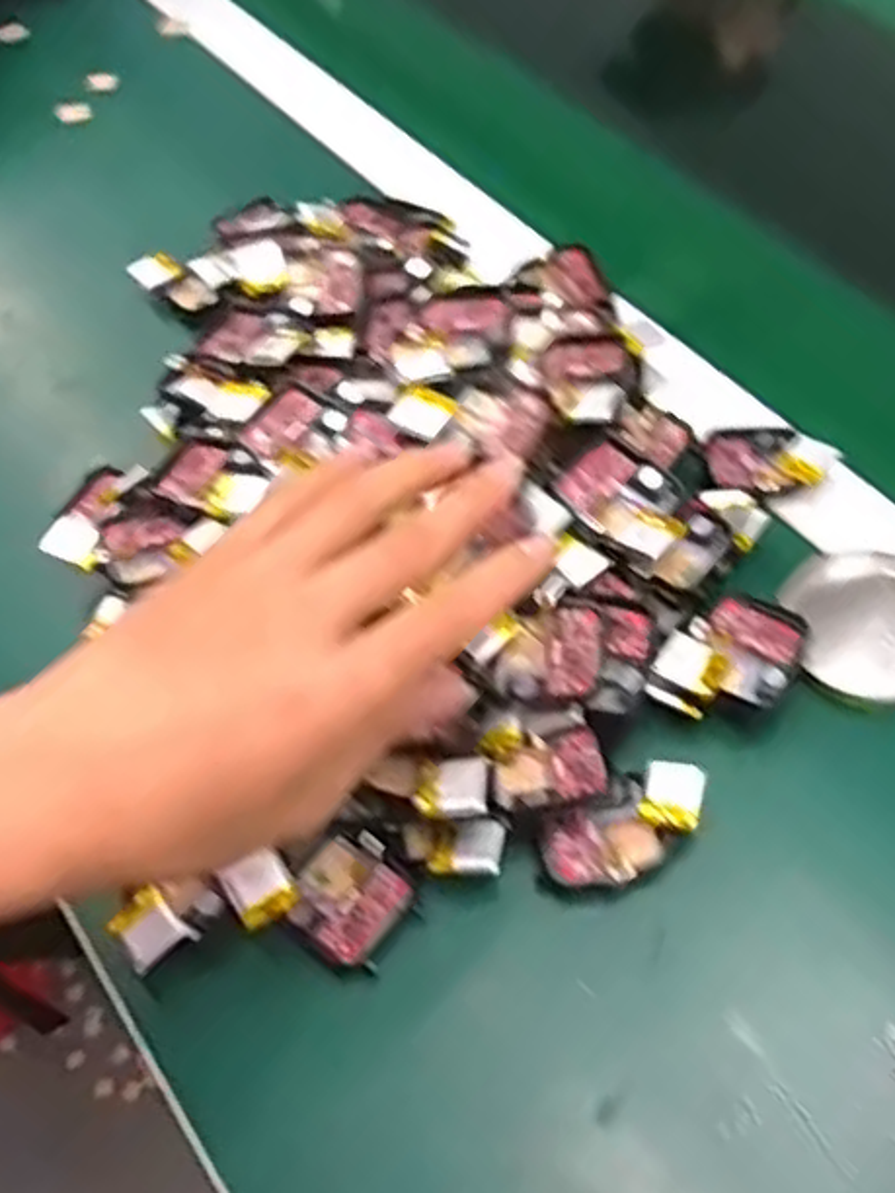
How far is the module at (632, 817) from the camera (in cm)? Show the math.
Opposite edges: (544, 878), (707, 778)
True size ≈ 6.4 cm
Size in pixels = √((707 − 544)² + (878 − 778)²) = 191 px
Focal length ≈ 1110 px
Depth = focal length × true size / size in pixels = 1110 × 6.4 / 191 = 37.2 cm
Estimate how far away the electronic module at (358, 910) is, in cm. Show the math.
Opposite edges: (381, 851), (308, 947)
True size ≈ 3.9 cm
Size in pixels = √((381 − 308)² + (947 − 851)²) = 121 px
Depth = focal length × true size / size in pixels = 1110 × 3.9 / 121 = 35.8 cm
